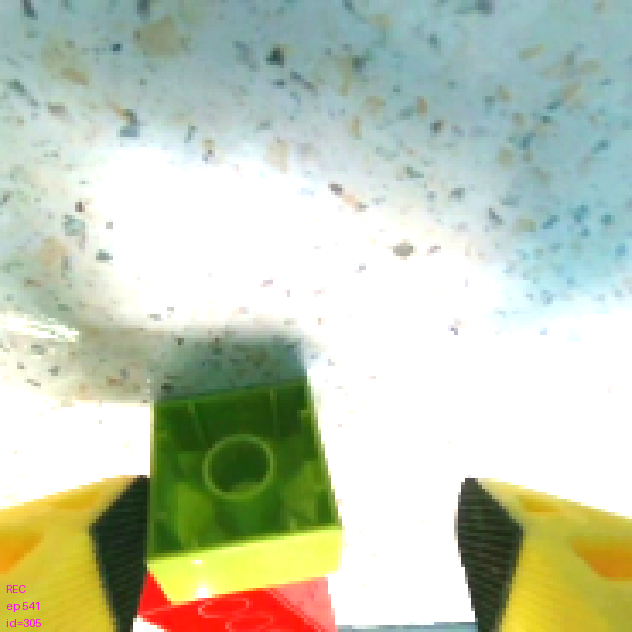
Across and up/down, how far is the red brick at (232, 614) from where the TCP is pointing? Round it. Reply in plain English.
Adjust 0.02 meters left and 0.05 meters down.
